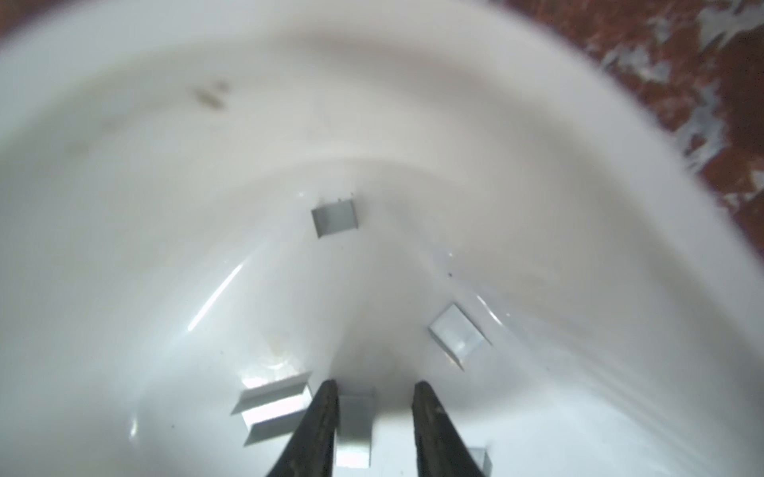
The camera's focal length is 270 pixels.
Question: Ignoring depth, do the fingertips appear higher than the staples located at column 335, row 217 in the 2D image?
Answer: no

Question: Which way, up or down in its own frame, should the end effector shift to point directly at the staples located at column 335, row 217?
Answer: up

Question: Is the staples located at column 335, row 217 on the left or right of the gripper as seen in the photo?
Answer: left

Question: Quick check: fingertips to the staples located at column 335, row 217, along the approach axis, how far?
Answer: roughly 2.1 cm

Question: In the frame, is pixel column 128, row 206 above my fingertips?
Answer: yes

